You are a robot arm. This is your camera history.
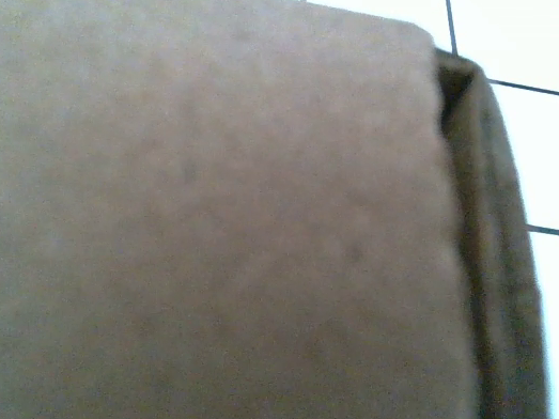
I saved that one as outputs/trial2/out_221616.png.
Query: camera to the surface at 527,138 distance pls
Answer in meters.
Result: about 0.244 m
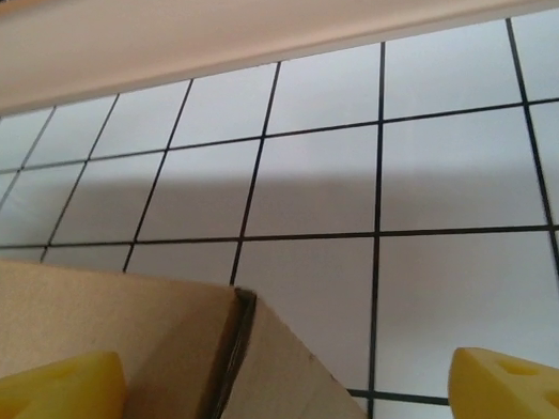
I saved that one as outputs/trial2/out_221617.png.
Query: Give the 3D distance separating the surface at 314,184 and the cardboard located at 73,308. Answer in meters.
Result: about 0.225 m
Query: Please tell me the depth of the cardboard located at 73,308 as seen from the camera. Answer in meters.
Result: about 0.116 m
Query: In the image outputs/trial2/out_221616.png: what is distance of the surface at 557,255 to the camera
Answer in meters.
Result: about 0.210 m
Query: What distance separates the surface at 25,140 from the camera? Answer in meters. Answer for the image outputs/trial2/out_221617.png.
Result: about 0.503 m
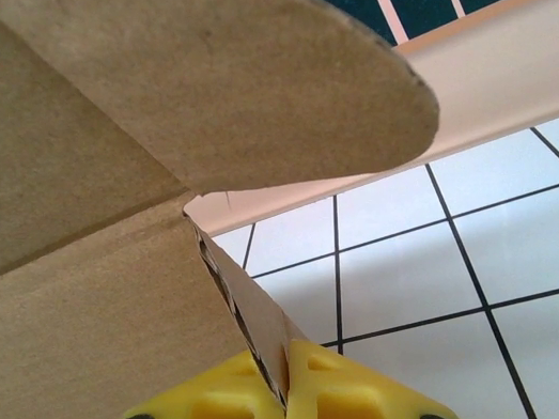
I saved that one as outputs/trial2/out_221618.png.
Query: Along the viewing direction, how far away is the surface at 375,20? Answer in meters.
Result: about 0.402 m
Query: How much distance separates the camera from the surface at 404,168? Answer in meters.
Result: about 0.440 m
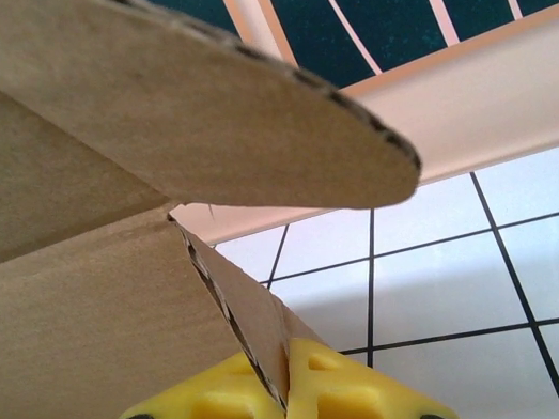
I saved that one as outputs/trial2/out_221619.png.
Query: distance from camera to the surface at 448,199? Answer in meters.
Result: about 0.389 m
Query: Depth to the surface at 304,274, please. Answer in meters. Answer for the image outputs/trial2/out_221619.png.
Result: about 0.390 m
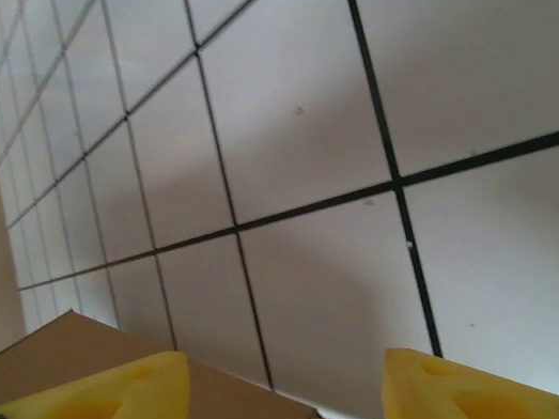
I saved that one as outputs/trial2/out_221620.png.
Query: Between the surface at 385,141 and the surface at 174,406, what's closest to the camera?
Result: the surface at 174,406
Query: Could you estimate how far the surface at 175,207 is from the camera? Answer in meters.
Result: about 0.268 m
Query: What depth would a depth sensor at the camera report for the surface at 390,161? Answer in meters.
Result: about 0.152 m
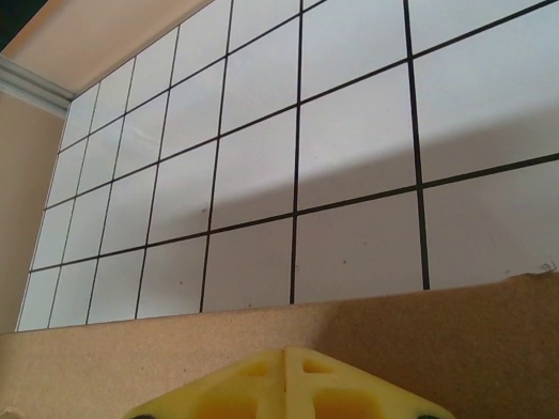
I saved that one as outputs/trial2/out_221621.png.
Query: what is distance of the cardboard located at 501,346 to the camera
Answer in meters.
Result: about 0.082 m
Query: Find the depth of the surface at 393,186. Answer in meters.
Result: about 0.282 m
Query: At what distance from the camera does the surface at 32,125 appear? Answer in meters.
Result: about 0.736 m
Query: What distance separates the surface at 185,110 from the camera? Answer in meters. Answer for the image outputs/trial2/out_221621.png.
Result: about 0.479 m
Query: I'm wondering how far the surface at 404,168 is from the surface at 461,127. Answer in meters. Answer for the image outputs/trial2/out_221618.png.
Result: about 0.075 m
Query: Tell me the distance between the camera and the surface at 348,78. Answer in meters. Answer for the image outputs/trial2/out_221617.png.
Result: about 0.369 m
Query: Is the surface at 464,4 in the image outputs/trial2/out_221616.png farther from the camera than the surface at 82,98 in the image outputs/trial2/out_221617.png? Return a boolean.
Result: false
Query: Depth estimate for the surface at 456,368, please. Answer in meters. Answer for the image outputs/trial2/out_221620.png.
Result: about 0.078 m
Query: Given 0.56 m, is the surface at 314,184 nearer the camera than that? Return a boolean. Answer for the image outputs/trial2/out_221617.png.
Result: true
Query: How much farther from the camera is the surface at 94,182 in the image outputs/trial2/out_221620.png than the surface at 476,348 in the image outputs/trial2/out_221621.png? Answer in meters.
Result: 0.281 m
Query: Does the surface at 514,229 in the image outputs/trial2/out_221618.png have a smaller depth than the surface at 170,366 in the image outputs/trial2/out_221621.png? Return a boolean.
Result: false
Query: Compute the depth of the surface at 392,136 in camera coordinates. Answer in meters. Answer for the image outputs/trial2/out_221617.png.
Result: about 0.318 m
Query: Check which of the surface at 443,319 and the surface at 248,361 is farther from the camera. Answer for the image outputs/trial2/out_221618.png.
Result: the surface at 443,319
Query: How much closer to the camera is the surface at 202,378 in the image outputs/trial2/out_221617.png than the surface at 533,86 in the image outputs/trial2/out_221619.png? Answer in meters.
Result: 0.308 m
